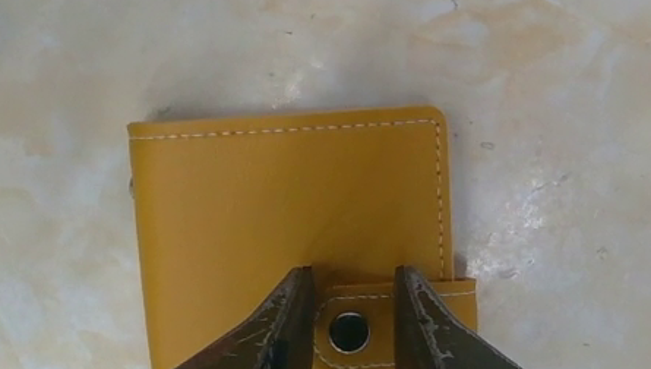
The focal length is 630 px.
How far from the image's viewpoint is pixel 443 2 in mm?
151

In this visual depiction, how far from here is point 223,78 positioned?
0.520 ft

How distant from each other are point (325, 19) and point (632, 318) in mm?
111

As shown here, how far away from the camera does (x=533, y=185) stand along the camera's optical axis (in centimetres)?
15.7

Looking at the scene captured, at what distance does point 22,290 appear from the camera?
6.83 inches

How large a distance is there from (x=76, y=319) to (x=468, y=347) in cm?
12.0

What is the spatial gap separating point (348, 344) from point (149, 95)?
0.079 metres

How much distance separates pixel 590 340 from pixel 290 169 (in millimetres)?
91

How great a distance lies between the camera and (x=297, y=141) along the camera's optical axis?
0.151 metres

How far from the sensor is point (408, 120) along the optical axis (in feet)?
0.487

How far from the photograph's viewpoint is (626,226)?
0.157m

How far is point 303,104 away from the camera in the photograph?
6.22 inches

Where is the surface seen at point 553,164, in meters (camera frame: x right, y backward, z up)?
(0.058, -0.155, 0.005)

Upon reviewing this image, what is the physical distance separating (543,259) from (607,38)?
5.7 centimetres

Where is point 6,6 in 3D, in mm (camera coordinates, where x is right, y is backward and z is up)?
(-77, -160, 43)

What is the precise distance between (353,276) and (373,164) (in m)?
0.028

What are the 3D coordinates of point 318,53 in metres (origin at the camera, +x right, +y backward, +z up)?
(-0.001, -0.155, 0.032)

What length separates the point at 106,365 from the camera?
176 mm
